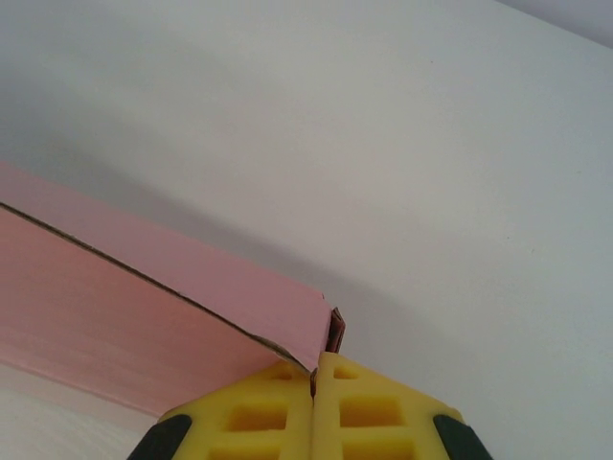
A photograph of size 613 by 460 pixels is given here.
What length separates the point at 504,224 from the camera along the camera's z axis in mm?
259

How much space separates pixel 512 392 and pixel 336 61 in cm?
27.8

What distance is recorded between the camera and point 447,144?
0.29 metres

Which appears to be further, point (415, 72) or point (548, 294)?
point (415, 72)

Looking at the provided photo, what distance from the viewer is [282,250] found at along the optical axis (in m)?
0.22

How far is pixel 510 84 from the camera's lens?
347 mm

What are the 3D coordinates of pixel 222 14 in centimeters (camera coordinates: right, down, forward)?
(-7.7, -19.3, 33.3)

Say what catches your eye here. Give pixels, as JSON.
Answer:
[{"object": "box", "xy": [115, 307]}]

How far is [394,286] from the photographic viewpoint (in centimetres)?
22.1

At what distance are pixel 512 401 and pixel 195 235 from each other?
19.6 cm

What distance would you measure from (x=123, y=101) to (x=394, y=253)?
0.704 ft

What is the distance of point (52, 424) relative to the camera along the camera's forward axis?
0.16 meters

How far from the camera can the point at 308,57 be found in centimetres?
32.1

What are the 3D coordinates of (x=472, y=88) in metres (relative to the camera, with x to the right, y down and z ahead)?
(0.148, -0.127, 0.335)

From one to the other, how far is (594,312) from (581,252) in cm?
4.5

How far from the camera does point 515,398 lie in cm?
19.8

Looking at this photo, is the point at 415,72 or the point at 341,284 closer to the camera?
the point at 341,284

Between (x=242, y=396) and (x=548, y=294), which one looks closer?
(x=242, y=396)
